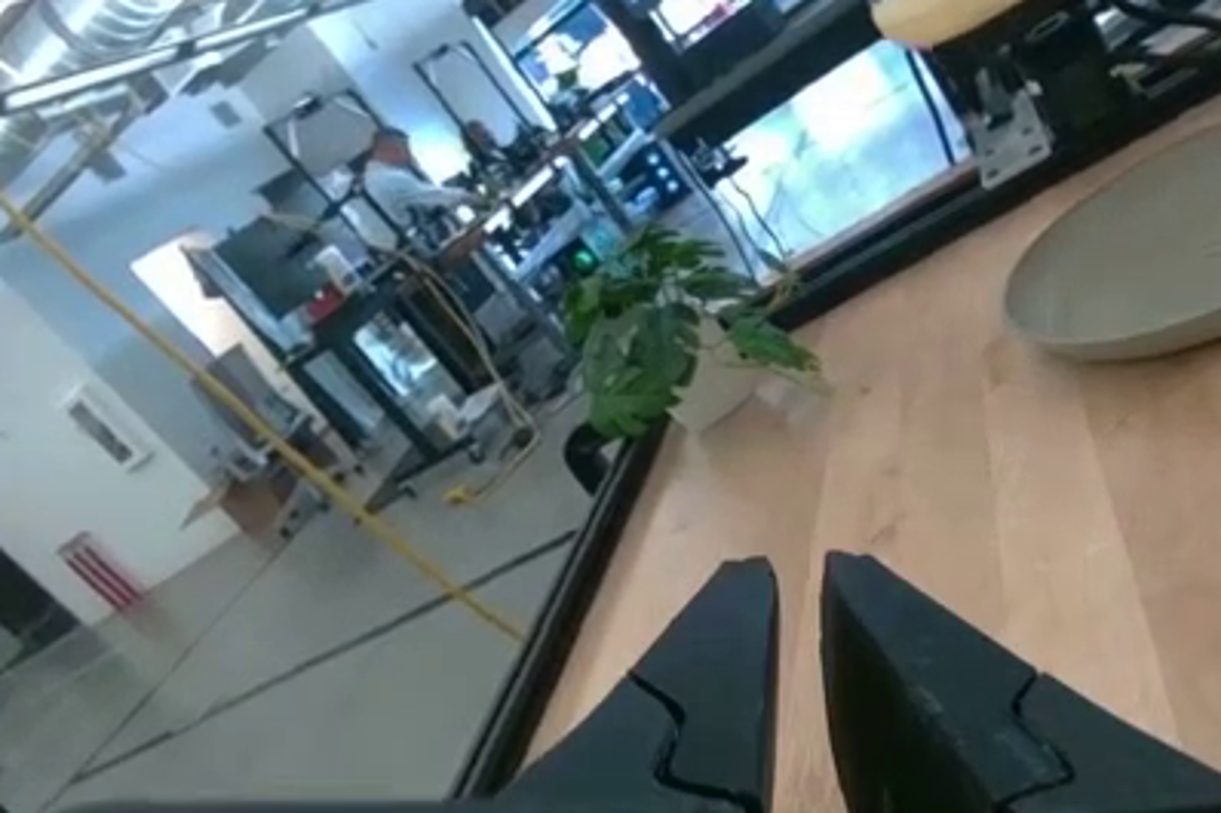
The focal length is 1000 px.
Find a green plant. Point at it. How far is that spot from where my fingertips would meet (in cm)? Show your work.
Where the fingertips would meet: pixel (787, 579), depth ≈ 11.0 cm
Green plant: pixel (642, 305), depth ≈ 64.1 cm
Forward = object depth - fingertip depth = 64.1 - 11.0 = 53.1 cm
Right of the fingertips ≈ -4.4 cm
Down from the fingertips ≈ -8.4 cm
Total distance = √(forward² + right² + down²) = √(53.1² + (-4.4)² + (-8.4)²) = 53.9 cm
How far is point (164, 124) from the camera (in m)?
4.069
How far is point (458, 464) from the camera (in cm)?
380.0
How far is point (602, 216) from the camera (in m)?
3.898
